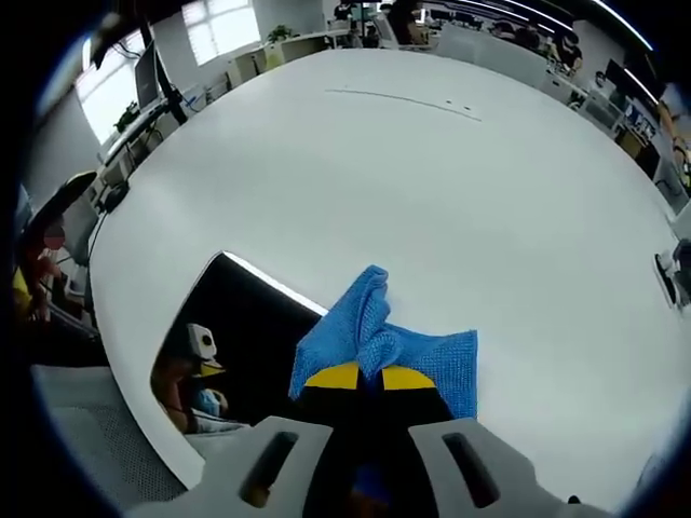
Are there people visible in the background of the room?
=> Yes, there are.
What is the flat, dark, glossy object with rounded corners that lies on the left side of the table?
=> A tablet-like device or screen
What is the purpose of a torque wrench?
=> A torque wrench is used to tighten a fastener to a specified torque.
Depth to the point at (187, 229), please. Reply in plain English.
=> By my estimate, the point at (187, 229) is 203 millimeters from the camera.
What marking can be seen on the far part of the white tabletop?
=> A thin, dark line runs across the far part of the tabletop, with a few small dark spots near it.
